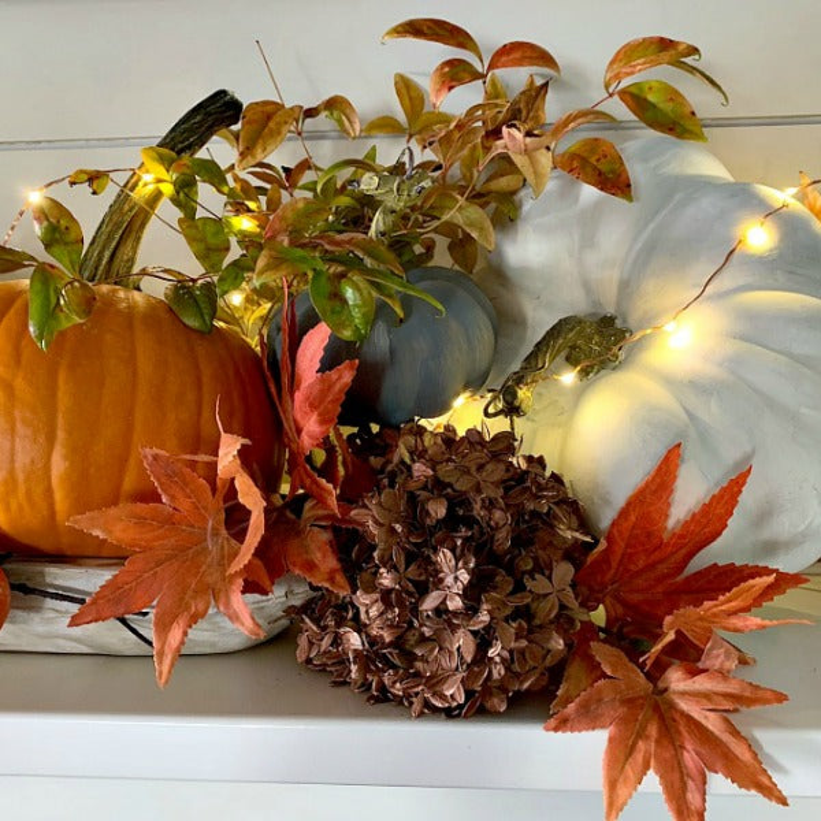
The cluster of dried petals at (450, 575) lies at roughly sixty-one centimetres from the camera.
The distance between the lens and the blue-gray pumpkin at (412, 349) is sixty-eight centimetres.
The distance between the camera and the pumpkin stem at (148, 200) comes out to seventy-four centimetres.
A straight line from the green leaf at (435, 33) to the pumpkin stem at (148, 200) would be nineteen centimetres long.
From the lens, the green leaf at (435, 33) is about seventy-nine centimetres away.
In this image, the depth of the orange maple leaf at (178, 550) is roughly sixty-four centimetres.
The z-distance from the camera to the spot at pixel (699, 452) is sixty-seven centimetres.
